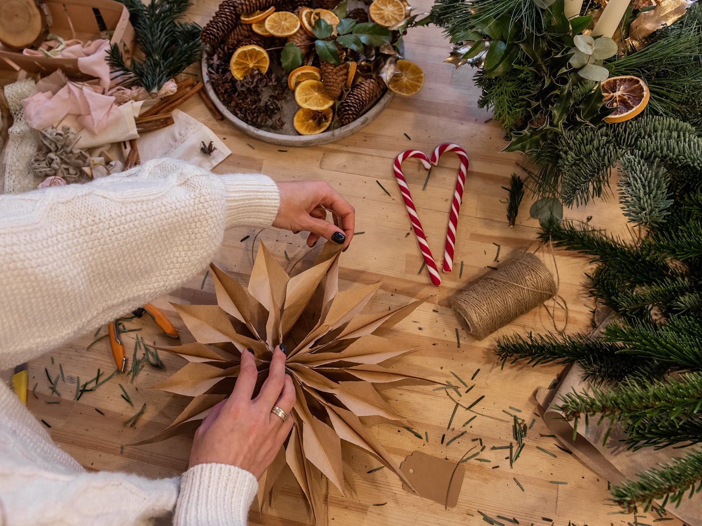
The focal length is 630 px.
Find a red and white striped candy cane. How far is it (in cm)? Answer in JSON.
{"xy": [414, 212], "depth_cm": 95.0}
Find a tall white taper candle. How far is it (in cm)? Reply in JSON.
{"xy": [618, 1], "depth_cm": 77.0}
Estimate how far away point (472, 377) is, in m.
0.868
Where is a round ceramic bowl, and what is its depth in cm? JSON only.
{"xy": [293, 106], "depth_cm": 103.4}
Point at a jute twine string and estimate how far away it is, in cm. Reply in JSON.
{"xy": [507, 295], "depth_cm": 86.4}
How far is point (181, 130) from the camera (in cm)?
102.7
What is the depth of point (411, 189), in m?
0.986
